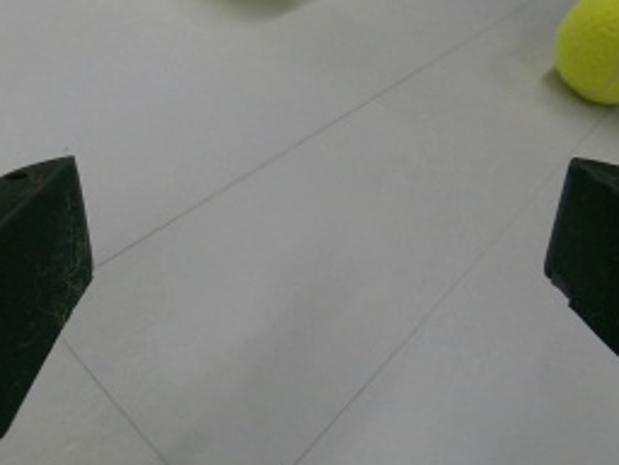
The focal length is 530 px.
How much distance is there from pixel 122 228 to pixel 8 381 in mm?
121

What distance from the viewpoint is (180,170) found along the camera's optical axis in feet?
0.699

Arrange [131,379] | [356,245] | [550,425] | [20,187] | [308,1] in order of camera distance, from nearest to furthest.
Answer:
[20,187], [131,379], [550,425], [356,245], [308,1]

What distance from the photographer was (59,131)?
213 mm

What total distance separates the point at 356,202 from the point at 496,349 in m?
0.079

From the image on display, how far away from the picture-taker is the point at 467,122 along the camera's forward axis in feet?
0.909

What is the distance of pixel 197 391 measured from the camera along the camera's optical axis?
0.515 ft

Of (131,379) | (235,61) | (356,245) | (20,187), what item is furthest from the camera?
(235,61)

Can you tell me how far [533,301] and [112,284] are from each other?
0.157 meters

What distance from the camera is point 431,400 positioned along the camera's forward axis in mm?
172

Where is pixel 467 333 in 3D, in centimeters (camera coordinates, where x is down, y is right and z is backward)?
(3.6, 5.7, -19.2)

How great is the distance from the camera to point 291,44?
0.291 m

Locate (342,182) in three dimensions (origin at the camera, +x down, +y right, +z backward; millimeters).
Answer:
(-21, 14, -228)

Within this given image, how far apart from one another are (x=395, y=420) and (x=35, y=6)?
0.873 feet

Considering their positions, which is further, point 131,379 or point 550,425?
point 550,425

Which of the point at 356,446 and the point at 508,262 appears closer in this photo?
the point at 356,446

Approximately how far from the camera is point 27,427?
0.459 feet

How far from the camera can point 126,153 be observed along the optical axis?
0.213 metres

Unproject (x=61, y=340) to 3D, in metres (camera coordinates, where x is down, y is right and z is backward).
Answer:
(0.033, -0.076, -0.157)

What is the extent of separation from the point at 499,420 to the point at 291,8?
0.255 metres

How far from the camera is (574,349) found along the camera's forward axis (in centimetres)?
19.7

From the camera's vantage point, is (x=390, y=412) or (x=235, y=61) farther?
(x=235, y=61)

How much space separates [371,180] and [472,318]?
0.073 metres
